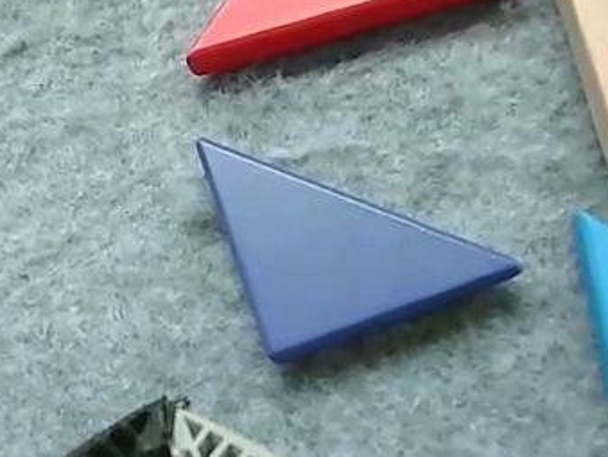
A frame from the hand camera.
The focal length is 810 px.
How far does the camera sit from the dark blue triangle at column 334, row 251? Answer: 5.8 inches
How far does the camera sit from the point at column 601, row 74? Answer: 6.0 inches
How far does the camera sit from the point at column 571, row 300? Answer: 5.9 inches
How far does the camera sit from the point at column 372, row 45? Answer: 6.8 inches
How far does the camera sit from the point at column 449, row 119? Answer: 6.5 inches
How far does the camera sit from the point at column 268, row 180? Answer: 6.1 inches
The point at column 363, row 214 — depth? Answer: 5.9 inches
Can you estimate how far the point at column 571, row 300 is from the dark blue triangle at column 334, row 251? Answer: 1.7 inches
